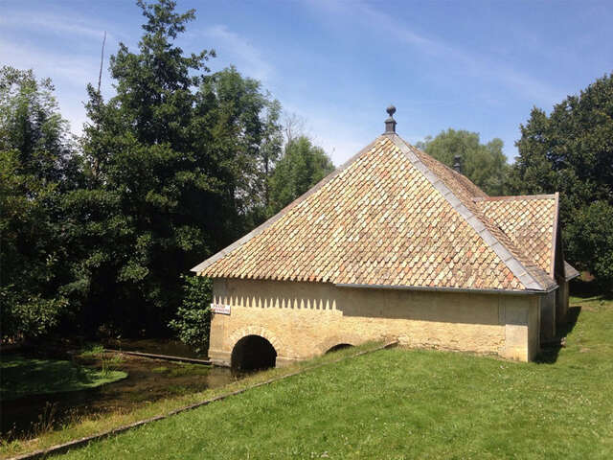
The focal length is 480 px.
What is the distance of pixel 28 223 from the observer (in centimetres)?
1648

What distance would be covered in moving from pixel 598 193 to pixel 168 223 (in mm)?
25803

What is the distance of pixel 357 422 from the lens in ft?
25.7

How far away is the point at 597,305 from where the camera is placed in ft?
82.7

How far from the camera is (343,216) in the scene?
1580cm

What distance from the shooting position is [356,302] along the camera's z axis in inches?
548

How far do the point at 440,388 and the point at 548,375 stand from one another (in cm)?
335

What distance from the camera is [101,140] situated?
22.4 meters

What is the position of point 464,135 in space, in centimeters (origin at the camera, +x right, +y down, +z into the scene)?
(1879, -1125, 5725)

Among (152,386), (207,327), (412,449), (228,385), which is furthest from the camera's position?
(207,327)

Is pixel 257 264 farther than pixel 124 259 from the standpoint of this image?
No

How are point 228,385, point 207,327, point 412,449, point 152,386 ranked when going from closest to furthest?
1. point 412,449
2. point 228,385
3. point 152,386
4. point 207,327

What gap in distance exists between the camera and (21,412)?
12000 millimetres

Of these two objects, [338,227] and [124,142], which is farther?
[124,142]

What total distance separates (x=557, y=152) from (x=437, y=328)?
2484cm

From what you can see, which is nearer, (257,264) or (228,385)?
(228,385)

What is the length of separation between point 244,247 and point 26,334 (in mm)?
11545

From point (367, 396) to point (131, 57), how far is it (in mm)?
20874

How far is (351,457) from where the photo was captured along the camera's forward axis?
665cm

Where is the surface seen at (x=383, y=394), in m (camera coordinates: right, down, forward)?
(1.46, 3.12, 9.11)

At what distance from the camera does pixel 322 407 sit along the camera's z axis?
8.54m

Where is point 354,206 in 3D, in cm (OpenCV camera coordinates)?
(160, -78, 1593)

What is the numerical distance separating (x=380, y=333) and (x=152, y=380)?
735 cm
